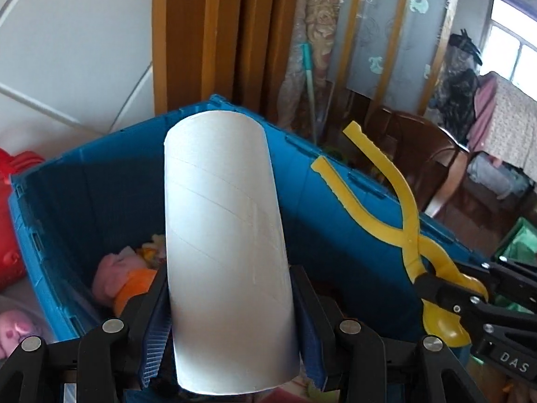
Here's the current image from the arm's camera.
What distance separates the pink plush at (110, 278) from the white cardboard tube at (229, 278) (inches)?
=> 15.5
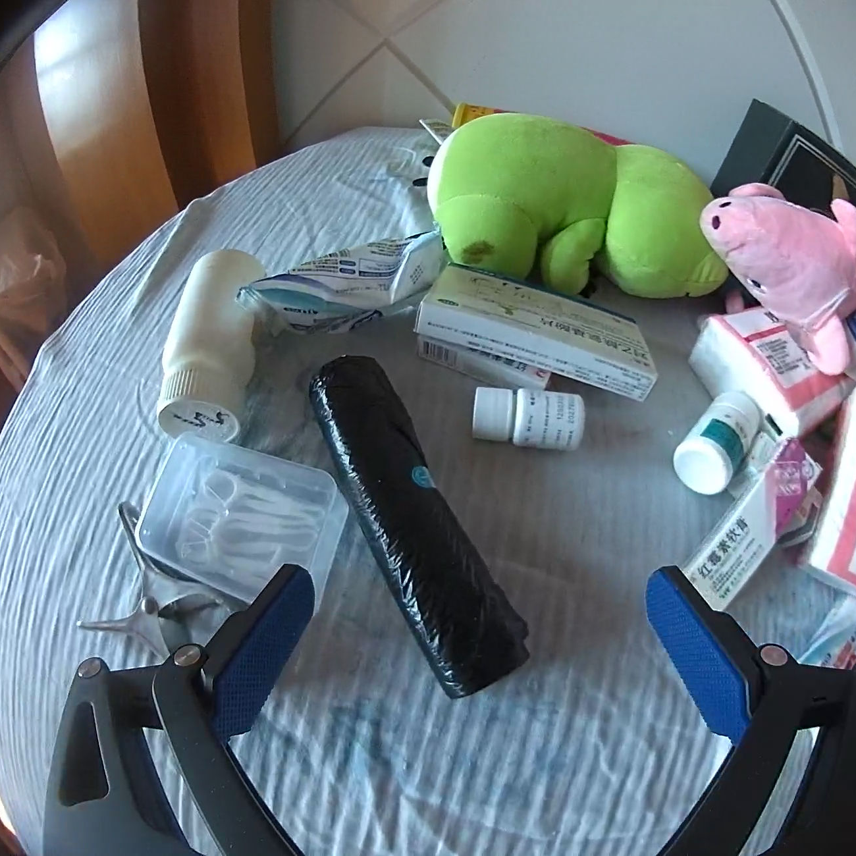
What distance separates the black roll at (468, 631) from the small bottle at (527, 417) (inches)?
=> 3.7
